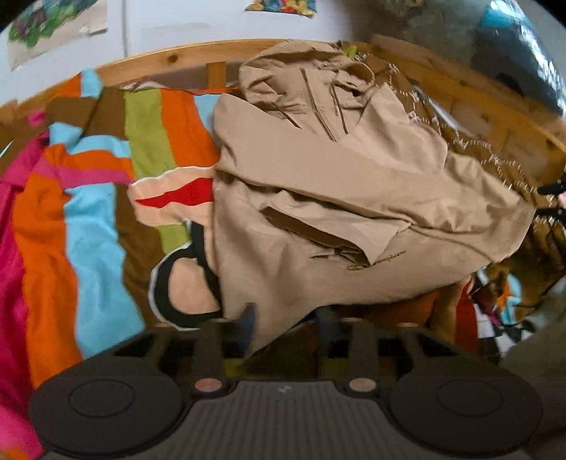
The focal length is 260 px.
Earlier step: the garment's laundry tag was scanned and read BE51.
(1) Say the depth of the spot at (x=363, y=377). Give it in cm. Number only.
Solution: 6.3
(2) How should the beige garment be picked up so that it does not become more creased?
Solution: Gently, by both shoulders.
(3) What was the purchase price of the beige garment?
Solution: The photo cannot show its price.
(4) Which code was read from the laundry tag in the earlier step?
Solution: The code was BE51.
(5) Give the depth of the striped multicolour bedspread at (x=88, y=212) relative to the camera. Give it in cm. Number only.
Solution: 20.7
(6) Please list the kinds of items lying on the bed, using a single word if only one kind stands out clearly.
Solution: Clothing
(7) In terms of distance from the camera, does the spot at (x=396, y=47) exceed the spot at (x=138, y=231)? Reply YES or NO.
Solution: YES
